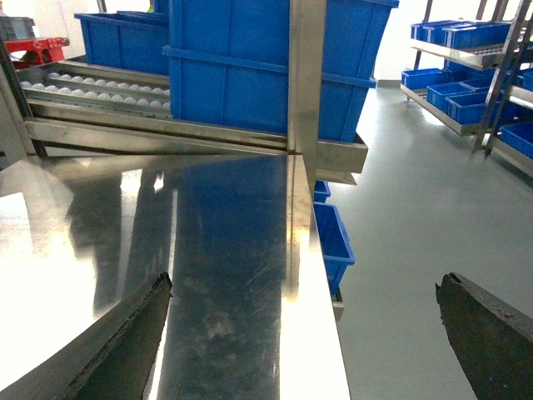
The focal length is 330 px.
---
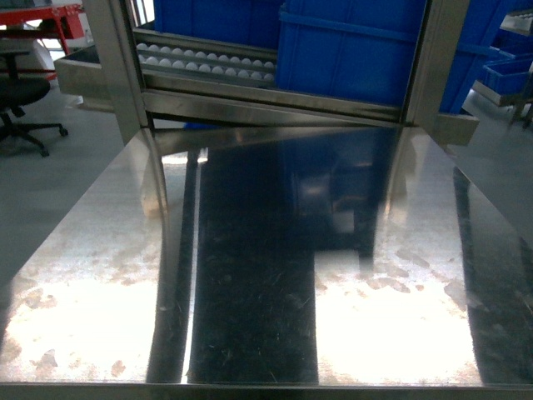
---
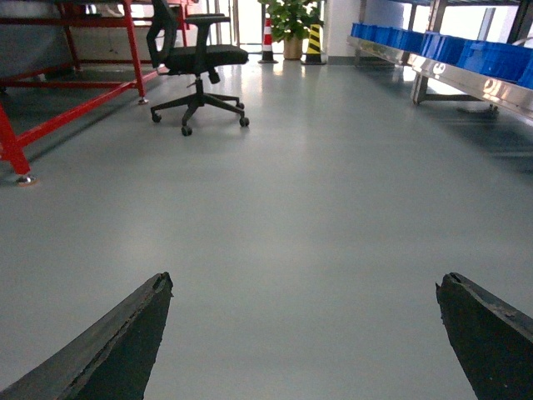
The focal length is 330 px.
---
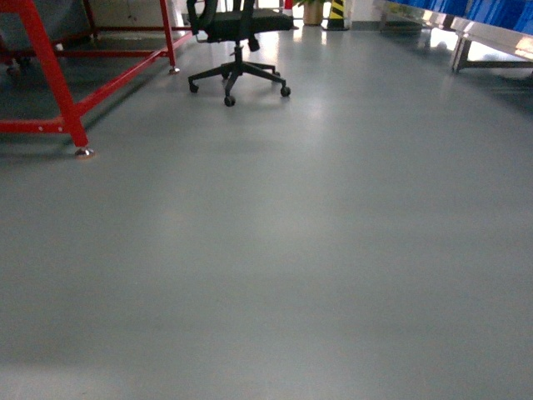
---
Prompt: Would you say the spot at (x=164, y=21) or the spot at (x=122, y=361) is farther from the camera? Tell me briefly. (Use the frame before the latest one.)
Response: The spot at (x=164, y=21) is more distant.

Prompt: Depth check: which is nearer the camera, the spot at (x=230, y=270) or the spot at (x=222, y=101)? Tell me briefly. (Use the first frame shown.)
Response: Looks like the spot at (x=230, y=270).

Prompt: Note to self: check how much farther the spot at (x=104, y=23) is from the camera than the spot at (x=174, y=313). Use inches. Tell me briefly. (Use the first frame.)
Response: 29.4 in behind.

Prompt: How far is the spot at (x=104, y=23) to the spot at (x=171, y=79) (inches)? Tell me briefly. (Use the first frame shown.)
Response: Close to 22.1 in.

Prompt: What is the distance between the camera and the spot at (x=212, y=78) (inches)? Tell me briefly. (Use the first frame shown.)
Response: Roughly 30.0 in from the viewpoint.

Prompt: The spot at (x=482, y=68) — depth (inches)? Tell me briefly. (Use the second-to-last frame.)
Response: I'd say 64.7 in.

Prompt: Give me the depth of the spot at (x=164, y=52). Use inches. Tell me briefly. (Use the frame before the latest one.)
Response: The depth is 72.0 in.

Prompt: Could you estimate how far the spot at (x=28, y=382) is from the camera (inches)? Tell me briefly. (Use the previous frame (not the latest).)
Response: It's about 2.5 in away.

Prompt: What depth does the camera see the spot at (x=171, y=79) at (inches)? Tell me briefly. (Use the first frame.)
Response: Around 30.3 in.

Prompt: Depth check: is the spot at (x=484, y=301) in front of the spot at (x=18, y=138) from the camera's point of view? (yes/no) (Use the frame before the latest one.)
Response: yes

